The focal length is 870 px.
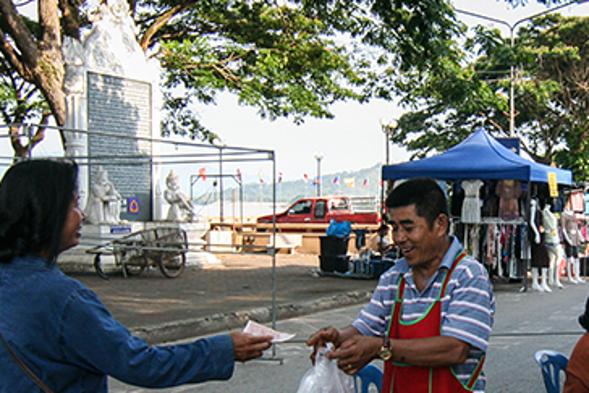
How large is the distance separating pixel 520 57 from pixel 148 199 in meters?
9.11

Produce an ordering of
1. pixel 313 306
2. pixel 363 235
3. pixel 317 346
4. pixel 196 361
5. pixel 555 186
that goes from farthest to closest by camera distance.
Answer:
pixel 363 235
pixel 555 186
pixel 313 306
pixel 317 346
pixel 196 361

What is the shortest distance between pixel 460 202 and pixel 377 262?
249cm

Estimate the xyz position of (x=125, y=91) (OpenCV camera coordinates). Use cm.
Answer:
(-360, -225, 2018)

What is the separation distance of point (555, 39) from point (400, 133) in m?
8.52

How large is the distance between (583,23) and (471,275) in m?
39.0

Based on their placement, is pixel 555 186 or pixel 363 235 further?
pixel 363 235

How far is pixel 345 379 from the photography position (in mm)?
3477

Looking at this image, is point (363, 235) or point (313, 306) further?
point (363, 235)

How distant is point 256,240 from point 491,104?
9322 millimetres

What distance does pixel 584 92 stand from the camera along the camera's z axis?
39166 millimetres

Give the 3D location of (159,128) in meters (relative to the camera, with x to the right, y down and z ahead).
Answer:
(-3.04, -1.53, 21.11)

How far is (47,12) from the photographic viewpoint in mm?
18592

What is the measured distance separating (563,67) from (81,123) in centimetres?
2638

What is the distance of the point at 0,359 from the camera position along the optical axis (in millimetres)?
2630

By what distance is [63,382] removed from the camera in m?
2.65

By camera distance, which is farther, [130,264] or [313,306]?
[130,264]

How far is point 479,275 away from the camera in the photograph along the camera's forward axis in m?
3.23

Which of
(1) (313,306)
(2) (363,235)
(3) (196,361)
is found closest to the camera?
(3) (196,361)

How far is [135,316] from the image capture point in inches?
503

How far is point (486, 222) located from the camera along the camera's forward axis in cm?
1761

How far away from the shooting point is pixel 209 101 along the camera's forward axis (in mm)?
25881

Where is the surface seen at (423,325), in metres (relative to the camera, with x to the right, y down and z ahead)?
(0.48, 0.48, 3.18)
